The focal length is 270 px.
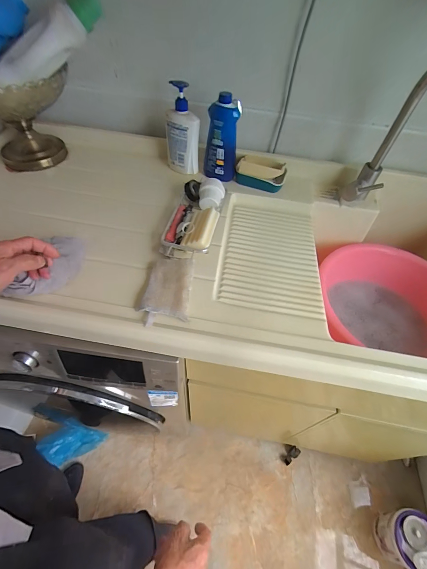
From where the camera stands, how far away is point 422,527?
0.850m

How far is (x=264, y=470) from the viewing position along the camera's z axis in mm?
1050

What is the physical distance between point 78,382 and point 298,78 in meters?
0.904

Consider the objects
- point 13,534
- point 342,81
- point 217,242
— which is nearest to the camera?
point 13,534

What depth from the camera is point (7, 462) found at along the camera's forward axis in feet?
1.268

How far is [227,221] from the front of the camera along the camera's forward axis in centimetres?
64.1

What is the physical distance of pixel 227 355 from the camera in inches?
16.90

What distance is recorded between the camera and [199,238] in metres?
0.518

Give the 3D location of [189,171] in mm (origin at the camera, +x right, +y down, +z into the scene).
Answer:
(-66, -309, 740)

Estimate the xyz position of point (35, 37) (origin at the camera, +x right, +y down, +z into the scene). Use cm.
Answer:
(-39.2, -54.2, 59.5)

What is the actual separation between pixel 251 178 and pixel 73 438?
1.115 meters

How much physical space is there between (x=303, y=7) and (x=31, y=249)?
2.465ft

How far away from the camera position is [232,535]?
0.938 metres

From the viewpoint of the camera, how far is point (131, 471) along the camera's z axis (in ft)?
3.397

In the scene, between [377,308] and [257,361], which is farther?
[377,308]

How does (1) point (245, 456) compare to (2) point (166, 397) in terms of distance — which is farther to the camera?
(1) point (245, 456)

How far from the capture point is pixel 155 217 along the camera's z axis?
1.984 ft

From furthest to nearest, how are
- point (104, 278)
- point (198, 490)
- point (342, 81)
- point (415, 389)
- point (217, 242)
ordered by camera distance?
point (198, 490)
point (342, 81)
point (217, 242)
point (104, 278)
point (415, 389)

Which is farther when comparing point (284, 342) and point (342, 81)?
point (342, 81)

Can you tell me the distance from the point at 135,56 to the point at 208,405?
1.146m

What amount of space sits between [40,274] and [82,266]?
7.8cm

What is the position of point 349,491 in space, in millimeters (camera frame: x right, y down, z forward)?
(514, 781, 1023)

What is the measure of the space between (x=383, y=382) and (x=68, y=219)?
0.665 meters
